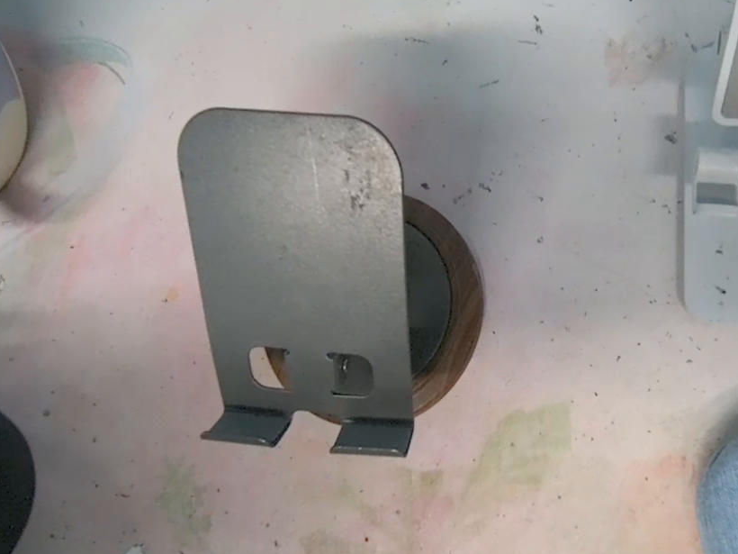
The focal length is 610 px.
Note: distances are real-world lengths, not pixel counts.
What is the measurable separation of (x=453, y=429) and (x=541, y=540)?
0.054 m

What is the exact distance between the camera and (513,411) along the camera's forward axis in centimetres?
23.8

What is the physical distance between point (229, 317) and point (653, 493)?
16.4cm

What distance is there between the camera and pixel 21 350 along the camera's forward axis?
0.321 metres

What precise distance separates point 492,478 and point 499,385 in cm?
3.5

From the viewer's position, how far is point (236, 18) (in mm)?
325

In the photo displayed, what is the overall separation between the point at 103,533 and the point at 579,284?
22.4 cm

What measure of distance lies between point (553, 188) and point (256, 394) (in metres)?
0.140

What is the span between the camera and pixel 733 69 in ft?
0.534

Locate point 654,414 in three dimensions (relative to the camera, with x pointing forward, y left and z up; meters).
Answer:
(0.218, -0.112, -0.051)

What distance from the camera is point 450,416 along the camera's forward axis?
246 mm

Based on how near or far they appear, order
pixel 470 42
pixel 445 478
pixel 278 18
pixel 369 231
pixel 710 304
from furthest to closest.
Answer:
pixel 278 18, pixel 470 42, pixel 445 478, pixel 710 304, pixel 369 231

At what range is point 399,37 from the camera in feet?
0.964

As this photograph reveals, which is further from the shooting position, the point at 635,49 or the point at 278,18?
the point at 278,18

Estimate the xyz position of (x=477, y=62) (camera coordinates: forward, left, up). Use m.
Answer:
(0.278, -0.051, 0.089)

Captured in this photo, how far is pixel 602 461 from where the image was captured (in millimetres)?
221

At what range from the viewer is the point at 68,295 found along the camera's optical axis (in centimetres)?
32.0

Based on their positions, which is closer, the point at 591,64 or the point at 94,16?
the point at 591,64

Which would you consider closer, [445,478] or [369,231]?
[369,231]

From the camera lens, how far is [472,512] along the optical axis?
235 millimetres

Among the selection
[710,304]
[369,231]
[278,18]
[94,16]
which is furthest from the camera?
[94,16]

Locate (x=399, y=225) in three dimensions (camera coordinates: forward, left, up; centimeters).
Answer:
(18.5, -1.1, 1.3)

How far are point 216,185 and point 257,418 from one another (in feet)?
0.246
